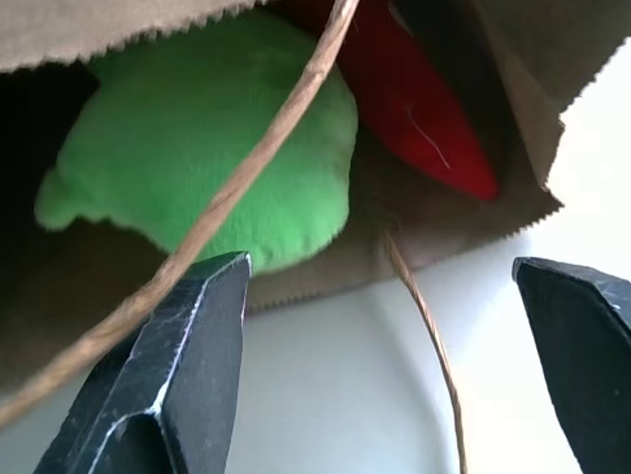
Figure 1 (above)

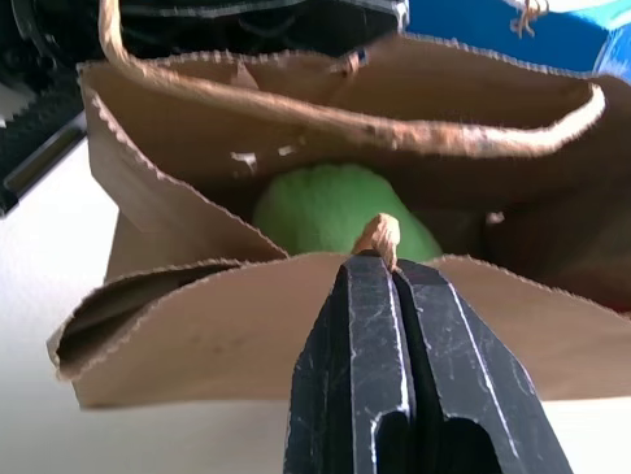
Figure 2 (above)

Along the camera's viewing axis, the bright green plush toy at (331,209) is 13.7 cm out.
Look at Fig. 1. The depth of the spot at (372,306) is 15.7 cm.
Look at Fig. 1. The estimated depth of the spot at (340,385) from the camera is 14.9 cm.
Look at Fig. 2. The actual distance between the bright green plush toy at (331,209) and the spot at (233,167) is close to 2.8 cm.
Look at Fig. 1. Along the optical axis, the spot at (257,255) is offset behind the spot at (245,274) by 2.6 cm.
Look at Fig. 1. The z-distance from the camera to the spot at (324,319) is 15.7 cm.
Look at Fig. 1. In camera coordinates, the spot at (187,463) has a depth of 6.5 cm.
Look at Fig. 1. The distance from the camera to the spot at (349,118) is 13.6 cm.
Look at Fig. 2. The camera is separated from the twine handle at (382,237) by 9.2 cm.
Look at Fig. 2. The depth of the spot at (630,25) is 31.4 cm.
